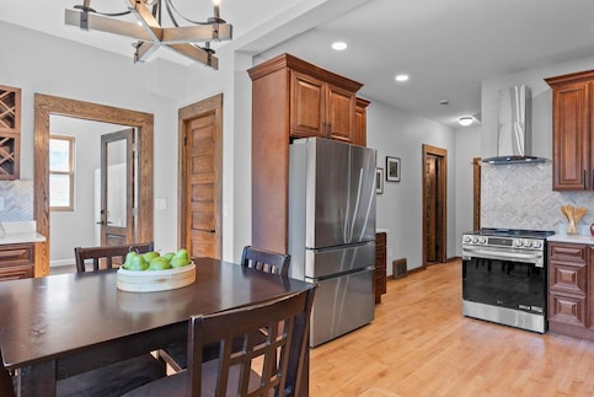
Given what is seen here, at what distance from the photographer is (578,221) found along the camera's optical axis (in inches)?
141

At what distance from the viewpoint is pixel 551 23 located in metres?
2.93

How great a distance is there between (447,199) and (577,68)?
3421 millimetres

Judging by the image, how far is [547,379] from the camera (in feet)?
8.24

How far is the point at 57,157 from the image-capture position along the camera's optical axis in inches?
244

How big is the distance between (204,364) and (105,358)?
0.51m

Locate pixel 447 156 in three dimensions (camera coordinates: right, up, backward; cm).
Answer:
(280, 78, -684)

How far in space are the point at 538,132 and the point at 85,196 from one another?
21.4 ft

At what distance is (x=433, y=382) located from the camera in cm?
250

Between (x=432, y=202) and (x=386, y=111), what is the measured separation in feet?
6.86

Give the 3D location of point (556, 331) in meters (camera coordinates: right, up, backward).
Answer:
(2.36, -1.20, -3.29)

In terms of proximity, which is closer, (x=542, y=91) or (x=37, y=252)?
(x=37, y=252)

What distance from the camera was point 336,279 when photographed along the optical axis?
3.26 metres

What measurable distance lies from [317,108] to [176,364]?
2412mm

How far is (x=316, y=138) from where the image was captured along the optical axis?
3.12 m

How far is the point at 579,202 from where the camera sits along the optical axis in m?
3.62

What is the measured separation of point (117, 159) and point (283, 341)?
4.07 m

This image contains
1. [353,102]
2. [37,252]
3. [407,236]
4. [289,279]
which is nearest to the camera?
[289,279]

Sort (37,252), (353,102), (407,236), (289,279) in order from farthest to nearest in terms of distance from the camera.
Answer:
(407,236) > (353,102) > (37,252) > (289,279)

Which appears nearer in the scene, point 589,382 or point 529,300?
point 589,382

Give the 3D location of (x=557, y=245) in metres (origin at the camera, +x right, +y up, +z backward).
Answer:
(2.32, -0.41, -3.21)

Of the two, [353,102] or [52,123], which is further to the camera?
[52,123]

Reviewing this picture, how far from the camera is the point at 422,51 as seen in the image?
11.7 ft
